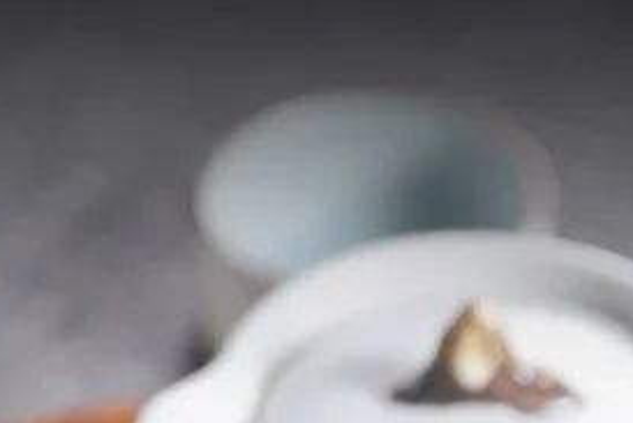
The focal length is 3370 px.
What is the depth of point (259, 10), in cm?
82.1
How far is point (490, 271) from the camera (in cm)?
54.9
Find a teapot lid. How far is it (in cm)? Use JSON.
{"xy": [477, 421], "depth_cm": 51.0}
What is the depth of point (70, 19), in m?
0.819
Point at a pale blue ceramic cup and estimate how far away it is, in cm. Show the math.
Position in the image: (354, 188)
Endpoints: (202, 225), (539, 146)
Span in the image = √((539 − 202)² + (225 − 146)²) = 346 px
True span ≈ 7.0 cm
Depth = focal length × true span ÷ span in the image = 3370 × 7.0 ÷ 346 = 68.2 cm
